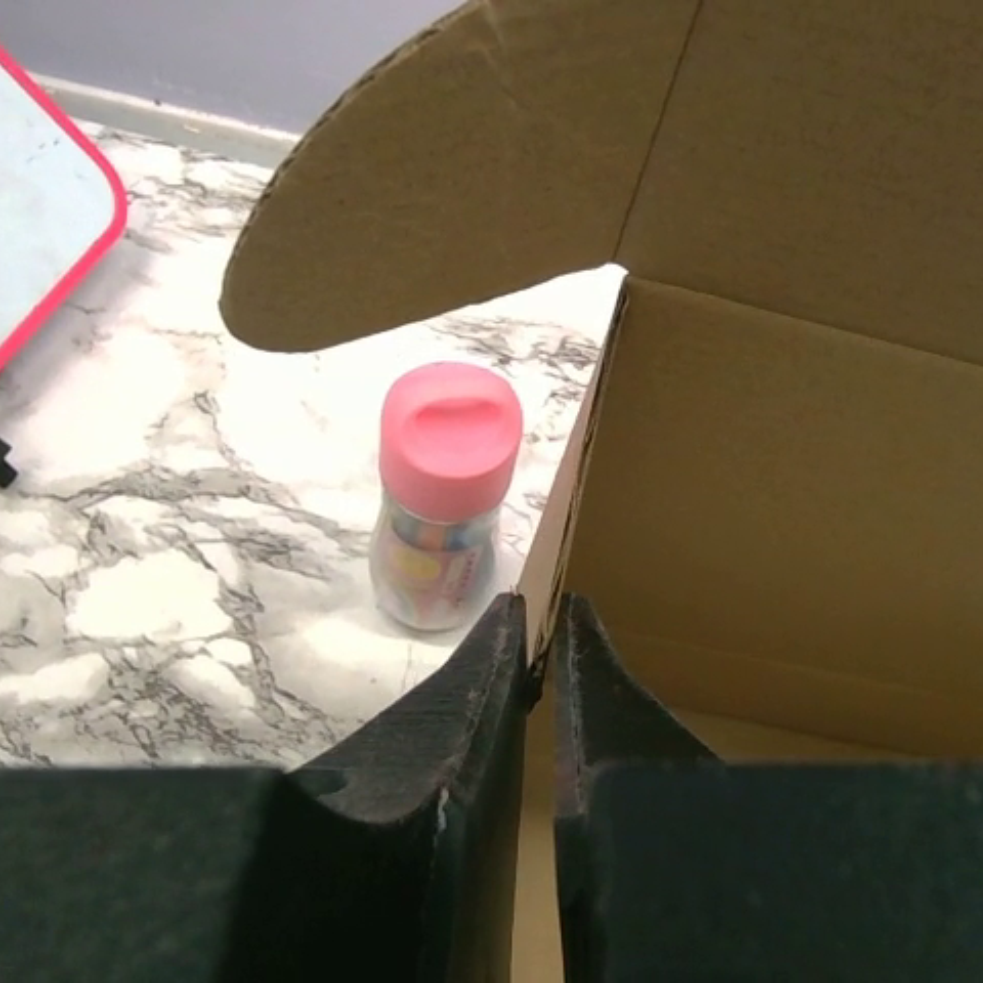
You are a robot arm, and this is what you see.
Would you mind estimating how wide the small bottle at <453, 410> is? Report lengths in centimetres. roughly 3.7cm
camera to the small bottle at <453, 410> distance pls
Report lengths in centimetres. Maybe 25.7cm.
